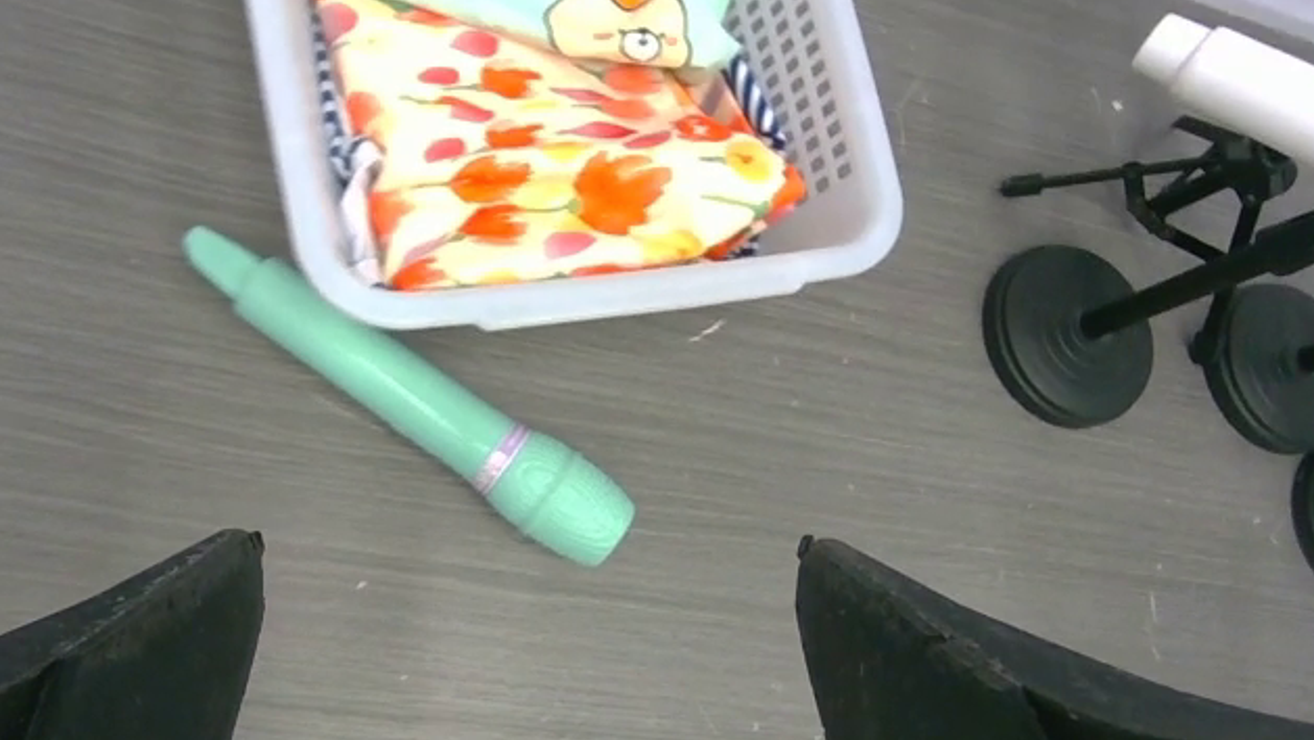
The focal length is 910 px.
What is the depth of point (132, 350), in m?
0.40
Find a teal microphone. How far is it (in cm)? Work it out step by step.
Position in the image: (546, 488)
Endpoints: (203, 227), (618, 544)
Span in the image = √((618 - 203)² + (544 - 227)²) = 522 px
Physical span ≈ 23.2 cm
Distance = focal length × physical span / span in the image = 910 × 23.2 / 522 = 40.4 cm
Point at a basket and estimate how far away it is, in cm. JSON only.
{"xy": [792, 21], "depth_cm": 43.1}
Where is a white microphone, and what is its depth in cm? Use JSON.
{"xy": [1241, 84], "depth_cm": 37.4}
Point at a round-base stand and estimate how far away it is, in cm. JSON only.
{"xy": [1289, 404], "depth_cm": 55.4}
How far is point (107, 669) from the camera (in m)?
0.10
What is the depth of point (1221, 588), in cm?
53.4
